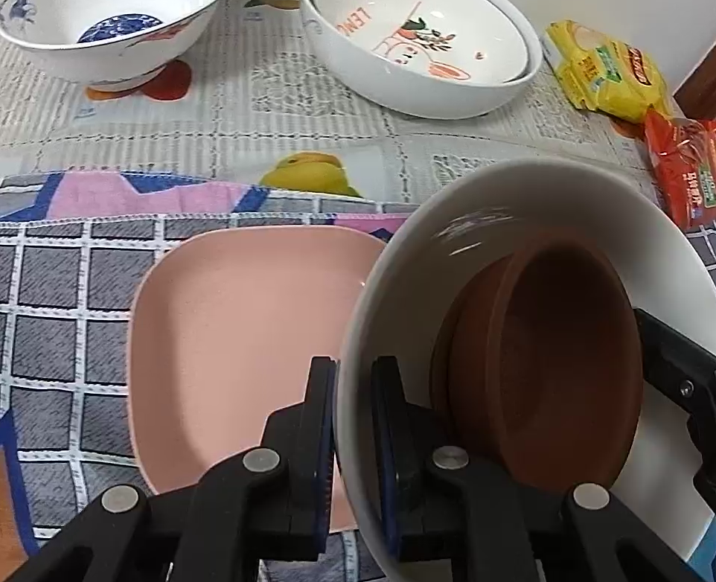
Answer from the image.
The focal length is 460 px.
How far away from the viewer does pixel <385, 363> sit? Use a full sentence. Pixel <385, 363> lies at roughly 0.10 metres from the camera.
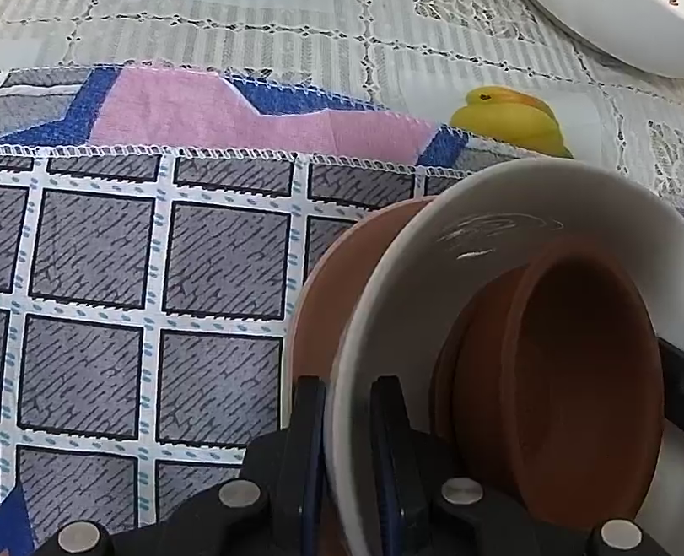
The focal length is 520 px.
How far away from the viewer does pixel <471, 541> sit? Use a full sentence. Pixel <471, 541> lies at roughly 0.07 metres from the camera.
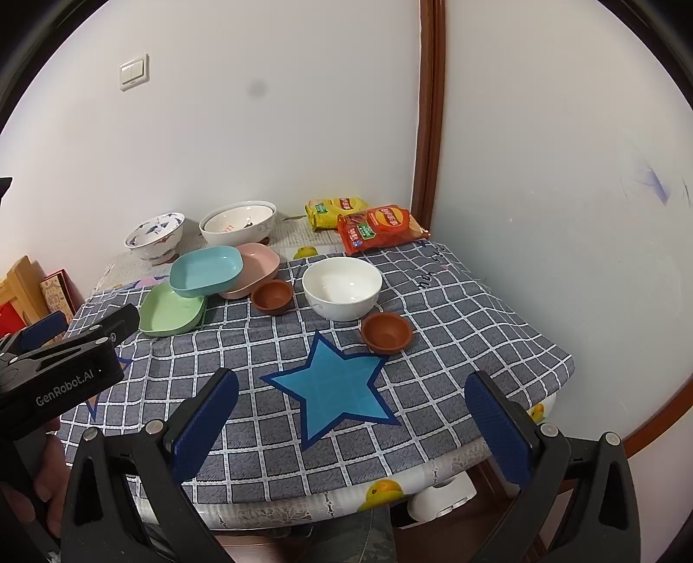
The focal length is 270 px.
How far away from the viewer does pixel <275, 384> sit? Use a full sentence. Pixel <275, 384> lies at roughly 0.32 metres from the camera.
